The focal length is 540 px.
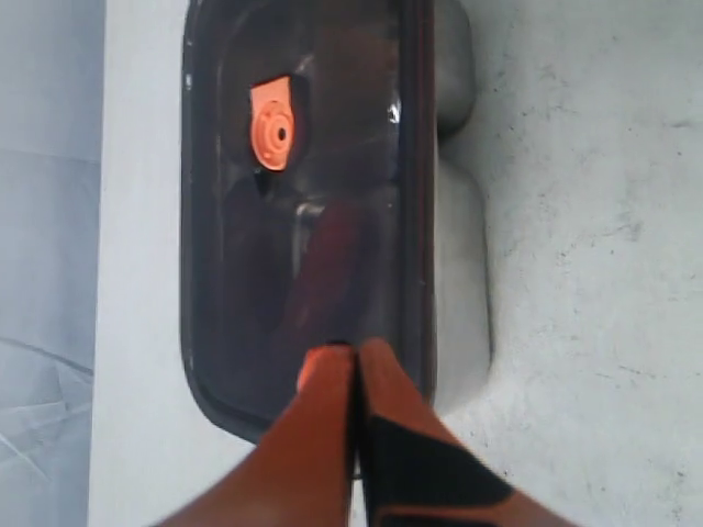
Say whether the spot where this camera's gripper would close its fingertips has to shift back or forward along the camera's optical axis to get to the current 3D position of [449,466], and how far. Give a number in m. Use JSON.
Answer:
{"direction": "back", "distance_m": 0.048}

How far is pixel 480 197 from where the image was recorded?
0.787ft

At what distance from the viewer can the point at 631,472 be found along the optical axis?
0.20 m

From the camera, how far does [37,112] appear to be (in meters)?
0.52

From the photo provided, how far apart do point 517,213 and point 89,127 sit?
477 mm

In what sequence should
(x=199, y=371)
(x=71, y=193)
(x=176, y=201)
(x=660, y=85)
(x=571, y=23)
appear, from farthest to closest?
(x=71, y=193) > (x=176, y=201) > (x=199, y=371) > (x=571, y=23) > (x=660, y=85)

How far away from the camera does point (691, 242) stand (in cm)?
18.9

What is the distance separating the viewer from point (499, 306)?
236 millimetres

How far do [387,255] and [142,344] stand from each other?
33.0cm

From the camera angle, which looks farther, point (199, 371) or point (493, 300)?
point (199, 371)

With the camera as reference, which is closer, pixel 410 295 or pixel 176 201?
pixel 410 295

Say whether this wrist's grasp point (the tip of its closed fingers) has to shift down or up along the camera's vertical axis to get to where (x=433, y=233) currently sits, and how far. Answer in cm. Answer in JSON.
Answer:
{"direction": "up", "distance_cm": 3.4}

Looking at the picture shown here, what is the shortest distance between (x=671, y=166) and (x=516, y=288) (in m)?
0.07

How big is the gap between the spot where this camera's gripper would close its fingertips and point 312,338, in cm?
9.2

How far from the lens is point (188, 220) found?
279mm

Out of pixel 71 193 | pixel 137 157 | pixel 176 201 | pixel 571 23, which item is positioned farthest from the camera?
pixel 71 193

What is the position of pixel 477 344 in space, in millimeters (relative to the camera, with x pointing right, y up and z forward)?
(55, -46, 234)

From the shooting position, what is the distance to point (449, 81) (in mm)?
242

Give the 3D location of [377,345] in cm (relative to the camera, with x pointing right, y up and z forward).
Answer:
(0.6, -2.2, 11.3)

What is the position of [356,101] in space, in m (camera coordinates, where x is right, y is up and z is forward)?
(0.003, 0.050, 0.197)

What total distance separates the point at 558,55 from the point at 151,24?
0.37 metres

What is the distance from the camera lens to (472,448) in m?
0.24

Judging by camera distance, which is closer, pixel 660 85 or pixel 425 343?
pixel 425 343

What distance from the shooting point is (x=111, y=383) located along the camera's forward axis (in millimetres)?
478

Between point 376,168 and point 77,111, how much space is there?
466 mm

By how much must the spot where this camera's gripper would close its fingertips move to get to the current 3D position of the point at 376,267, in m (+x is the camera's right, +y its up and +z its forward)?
(0.008, 0.022, 0.067)

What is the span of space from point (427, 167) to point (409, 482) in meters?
0.12
